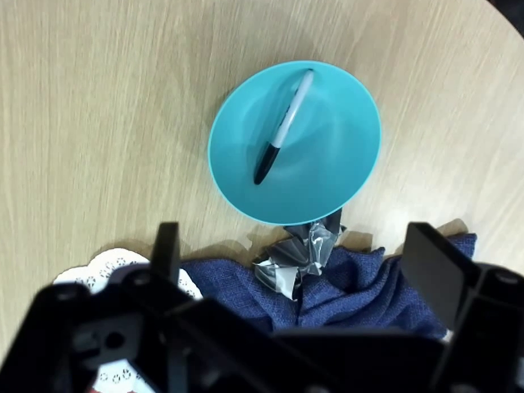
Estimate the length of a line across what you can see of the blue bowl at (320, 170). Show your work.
Physical size ≈ 16.6 cm
Edge pixels: (232, 204), (357, 80)
Apparent size = sqrt((357 - 232)^2 + (204 - 80)^2) = 176 px
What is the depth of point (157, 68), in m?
0.420
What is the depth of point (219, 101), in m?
0.437
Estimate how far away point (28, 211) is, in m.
0.478
